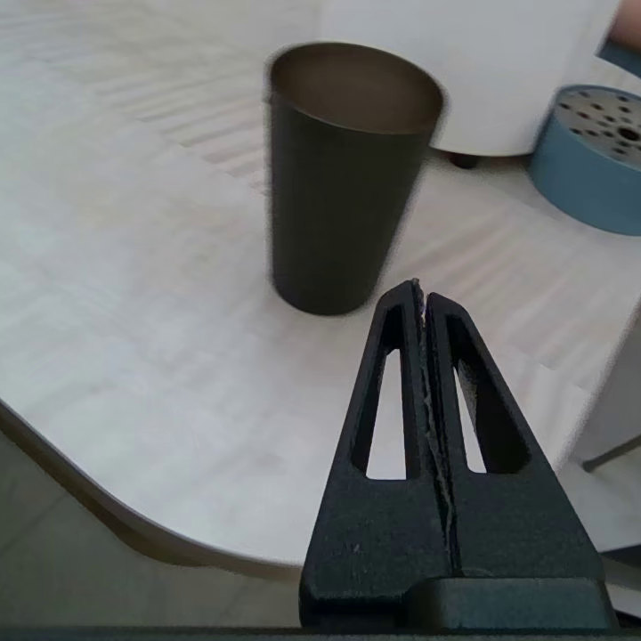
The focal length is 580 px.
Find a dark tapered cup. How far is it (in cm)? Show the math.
Position in the image: (356, 101)
Edges: (355, 44), (358, 307)
Span in the image = sqrt((358 - 355)^2 + (307 - 44)^2) = 263 px
Actual span: about 13.0 cm
Depth = focal length * actual span / span in the image = 580 * 13.0 / 263 = 28.7 cm
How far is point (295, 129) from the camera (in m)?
0.240
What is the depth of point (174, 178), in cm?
37.9
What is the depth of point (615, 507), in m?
1.105
